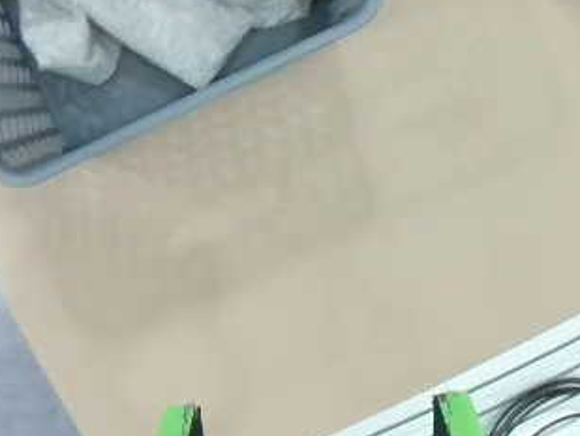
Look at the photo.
**I want to know how far point (346, 393) is from the camera. Answer in centimetres. Leave out the unit.**
49.0

**i need the depth for point (498, 367)
Answer in centimetres. Leave out the unit.**
64.4

**What's the depth of point (325, 100) in this frame (centimetres)? Leave out the unit.**
45.6

**Nearer to camera: point (402, 341), or point (370, 429)?**
point (402, 341)

**How far into the scene is point (45, 288), counting from the camera (centimetres)? Leave out the unit.**
46.8

**How far from point (370, 429) is point (325, 100) (centimetres)? Leave out the unit.**
35.4

